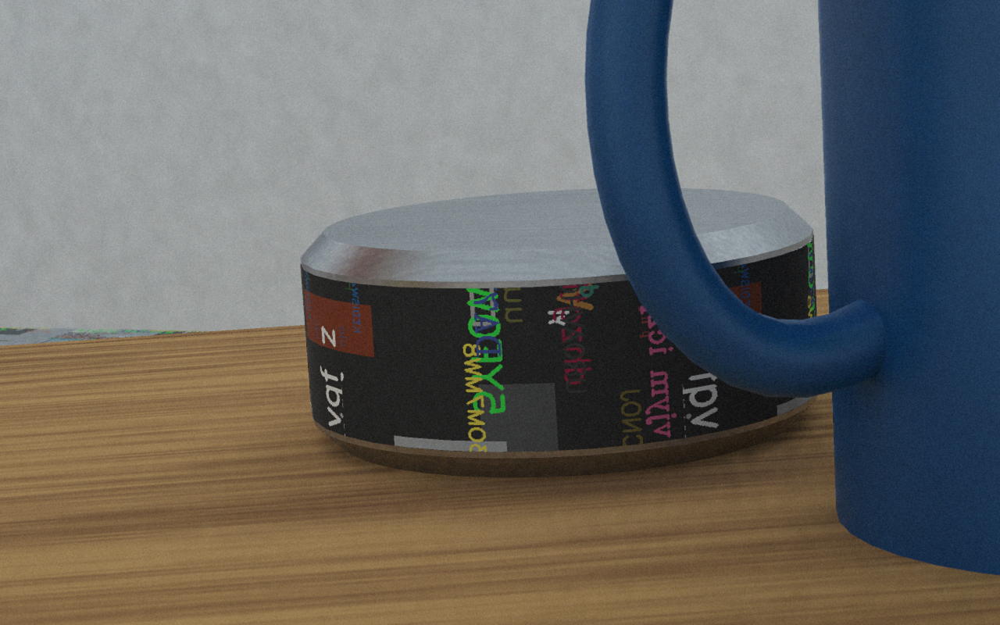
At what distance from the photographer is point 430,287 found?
340 millimetres

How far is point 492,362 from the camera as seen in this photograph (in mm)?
339

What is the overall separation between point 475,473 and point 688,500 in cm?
3.7

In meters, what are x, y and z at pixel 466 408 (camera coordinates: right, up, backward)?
(-0.005, -0.014, -0.341)

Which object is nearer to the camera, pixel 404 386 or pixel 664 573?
pixel 664 573

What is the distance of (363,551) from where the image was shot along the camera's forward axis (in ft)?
1.014

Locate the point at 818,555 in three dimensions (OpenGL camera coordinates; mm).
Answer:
(41, -31, -294)

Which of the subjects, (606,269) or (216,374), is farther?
(216,374)

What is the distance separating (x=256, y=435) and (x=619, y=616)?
0.420 feet

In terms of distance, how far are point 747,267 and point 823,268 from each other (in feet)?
11.452

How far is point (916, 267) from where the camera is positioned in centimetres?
28.1

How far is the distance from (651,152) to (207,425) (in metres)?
0.148

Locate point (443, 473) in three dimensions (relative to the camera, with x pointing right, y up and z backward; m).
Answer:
(-0.009, -0.025, -0.350)

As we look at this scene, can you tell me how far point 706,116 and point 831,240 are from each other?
3.619 metres

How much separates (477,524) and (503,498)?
14 millimetres

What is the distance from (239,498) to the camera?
34.3 cm

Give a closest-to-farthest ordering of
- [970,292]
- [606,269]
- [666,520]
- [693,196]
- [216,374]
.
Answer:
1. [970,292]
2. [666,520]
3. [606,269]
4. [693,196]
5. [216,374]

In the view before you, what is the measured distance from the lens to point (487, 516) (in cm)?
32.3

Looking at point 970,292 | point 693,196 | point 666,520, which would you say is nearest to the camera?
point 970,292

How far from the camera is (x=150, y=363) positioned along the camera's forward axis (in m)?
0.461

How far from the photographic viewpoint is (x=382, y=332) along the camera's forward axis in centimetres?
34.7

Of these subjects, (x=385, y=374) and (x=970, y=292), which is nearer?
(x=970, y=292)

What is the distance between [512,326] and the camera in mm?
337
